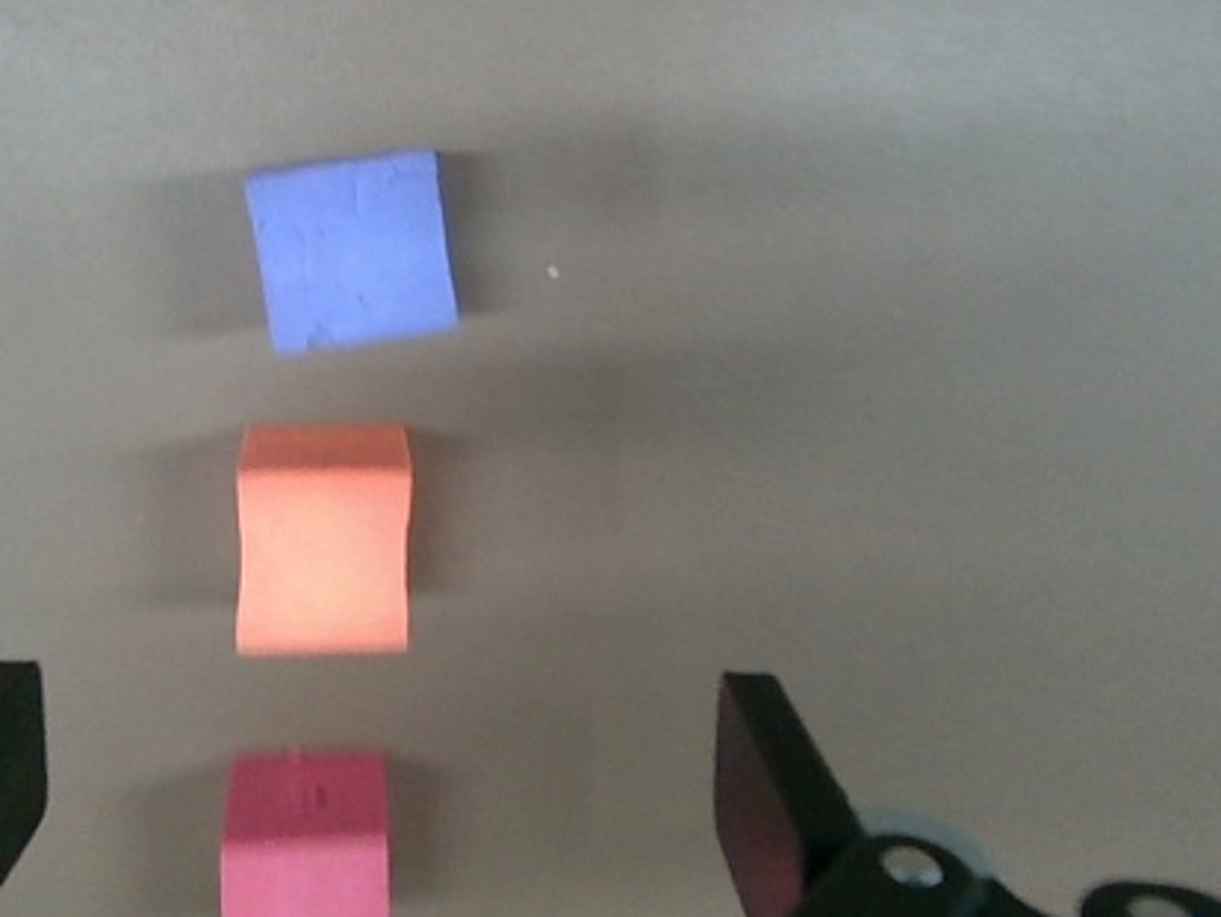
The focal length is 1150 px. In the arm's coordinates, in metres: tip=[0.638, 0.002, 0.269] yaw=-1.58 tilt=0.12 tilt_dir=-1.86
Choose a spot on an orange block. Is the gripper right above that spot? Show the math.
Orange block: pixel (322, 490)
Going straight down, the gripper lands at: (347, 383)
Gap right in the image ~ -0.010 m
Gap up in the image ~ -0.026 m
Image right, in the arm's axes = (cos(yaw), sin(yaw)) = (cos(-1.58), sin(-1.58)) = (-0.009, -1.000)
Image up, in the arm's axes = (-sin(yaw), cos(yaw)) = (1.000, -0.009)
Move = gap right * image right + gap up * image up = -0.010 * (-0.009, -1.000) + (-0.026) * (1.000, -0.009) = (-0.026, 0.010) m
Goal = tip + move = (0.638, 0.002) + (-0.026, 0.010) = (0.612, 0.012) m
Length of the move = sqrt((-0.026)**2 + 0.010**2) = 0.028 m
Lined up (within 0.02 m)? 0.028 >= 0.02, so no
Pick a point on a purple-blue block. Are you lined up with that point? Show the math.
Purple-blue block: pixel (349, 231)
Going straight down, the gripper lands at: (347, 383)
Gap right in the image ~ 0.001 m
Gap up in the image ~ 0.061 m
Image right, in the arm's axes = (cos(yaw), sin(yaw)) = (cos(-1.58), sin(-1.58)) = (-0.009, -1.000)
Image up, in the arm's axes = (-sin(yaw), cos(yaw)) = (1.000, -0.009)
Move = gap right * image right + gap up * image up = 0.001 * (-0.009, -1.000) + 0.061 * (1.000, -0.009) = (0.061, -0.002) m
Goal = tip + move = (0.638, 0.002) + (0.061, -0.002) = (0.699, 0.000) m
Length of the move = sqrt(0.061**2 + (-0.002)**2) = 0.061 m
Lined up (within 0.02 m)? 0.061 >= 0.02, so no
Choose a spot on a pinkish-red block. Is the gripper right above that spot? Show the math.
Pinkish-red block: pixel (305, 824)
Going straight down, the gripper lands at: (347, 383)
Gap right in the image ~ -0.021 m
Gap up in the image ~ -0.157 m
Image right, in the arm's axes = (cos(yaw), sin(yaw)) = (cos(-1.58), sin(-1.58)) = (-0.009, -1.000)
Image up, in the arm's axes = (-sin(yaw), cos(yaw)) = (1.000, -0.009)
Move = gap right * image right + gap up * image up = -0.021 * (-0.009, -1.000) + (-0.157) * (1.000, -0.009) = (-0.157, 0.022) m
Goal = tip + move = (0.638, 0.002) + (-0.157, 0.022) = (0.481, 0.024) m
Length of the move = sqrt((-0.157)**2 + 0.022**2) = 0.159 m
Lined up (within 0.02 m)? 0.159 >= 0.02, so no
